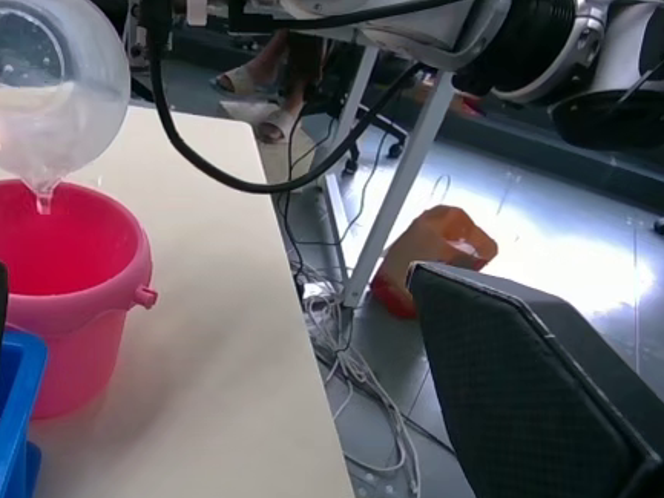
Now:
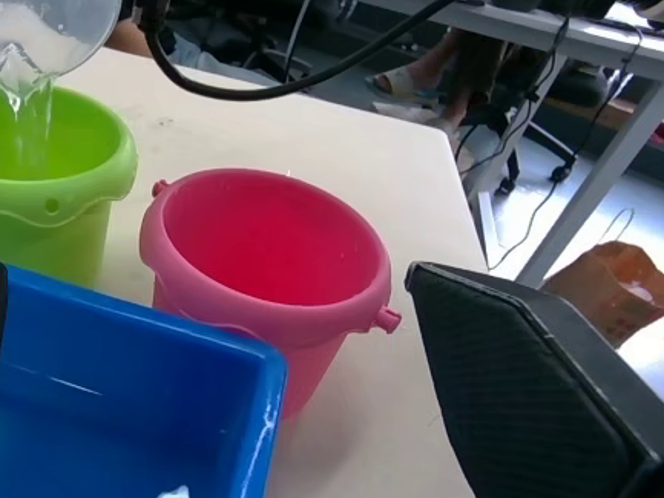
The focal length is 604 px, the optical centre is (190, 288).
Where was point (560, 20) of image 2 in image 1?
hidden
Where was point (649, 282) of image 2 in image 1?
[471, 237]
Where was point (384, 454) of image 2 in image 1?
[179, 417]
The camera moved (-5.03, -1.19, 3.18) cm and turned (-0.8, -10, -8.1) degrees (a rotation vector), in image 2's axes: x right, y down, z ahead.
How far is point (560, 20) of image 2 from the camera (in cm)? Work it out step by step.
In image 1: hidden, so can't triangulate
Depth by eye ≈ 89.7 cm
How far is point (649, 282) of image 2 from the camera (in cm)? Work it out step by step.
In image 1: (471, 237)
Lens distortion: too large to triangulate
Depth by eye ≈ 123.3 cm
